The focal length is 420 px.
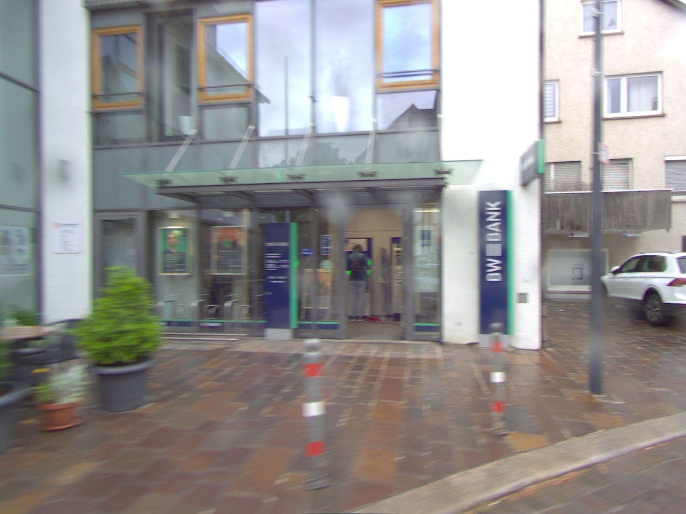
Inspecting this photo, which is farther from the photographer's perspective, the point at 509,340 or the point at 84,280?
the point at 84,280

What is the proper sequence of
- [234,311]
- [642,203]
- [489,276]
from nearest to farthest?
1. [489,276]
2. [234,311]
3. [642,203]

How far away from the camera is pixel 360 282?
966cm

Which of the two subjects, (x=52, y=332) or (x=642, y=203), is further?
(x=642, y=203)

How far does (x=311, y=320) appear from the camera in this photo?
24.0 feet

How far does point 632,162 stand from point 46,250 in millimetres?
16828

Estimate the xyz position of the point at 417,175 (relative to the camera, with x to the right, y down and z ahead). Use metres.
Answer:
(1.05, -1.10, 5.94)

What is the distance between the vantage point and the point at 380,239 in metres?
10.6

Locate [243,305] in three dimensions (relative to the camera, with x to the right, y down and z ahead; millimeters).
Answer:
(-1885, 890, 8031)

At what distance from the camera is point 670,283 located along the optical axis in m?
8.84

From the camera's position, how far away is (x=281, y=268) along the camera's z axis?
23.8ft

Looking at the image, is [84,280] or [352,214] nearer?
[84,280]

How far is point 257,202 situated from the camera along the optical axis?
24.8 ft

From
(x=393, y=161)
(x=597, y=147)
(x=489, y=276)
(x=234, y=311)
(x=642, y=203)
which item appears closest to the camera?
(x=597, y=147)

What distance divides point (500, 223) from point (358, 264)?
12.3 feet

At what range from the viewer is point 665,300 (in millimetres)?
8982

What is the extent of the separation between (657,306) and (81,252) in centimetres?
1210

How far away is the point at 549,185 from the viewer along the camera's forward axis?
12.9 m

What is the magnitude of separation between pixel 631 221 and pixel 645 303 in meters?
3.90

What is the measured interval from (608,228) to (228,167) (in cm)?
1335

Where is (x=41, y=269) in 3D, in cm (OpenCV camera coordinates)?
(-586, 23, 833)

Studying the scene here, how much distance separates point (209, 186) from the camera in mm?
6445

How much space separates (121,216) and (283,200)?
3.37 metres
